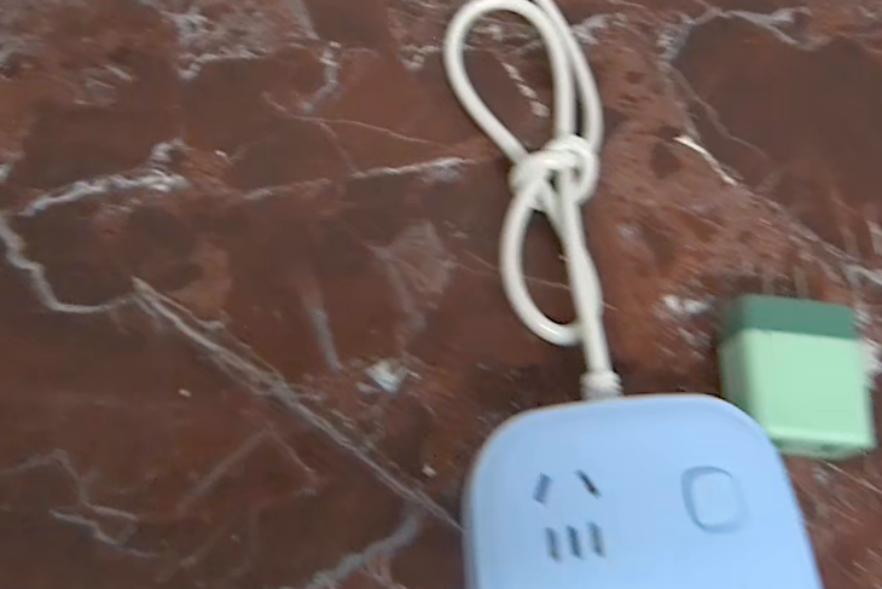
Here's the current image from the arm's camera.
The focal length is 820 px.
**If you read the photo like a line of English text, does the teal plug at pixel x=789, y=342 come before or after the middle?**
after

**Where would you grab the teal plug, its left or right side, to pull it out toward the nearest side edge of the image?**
right

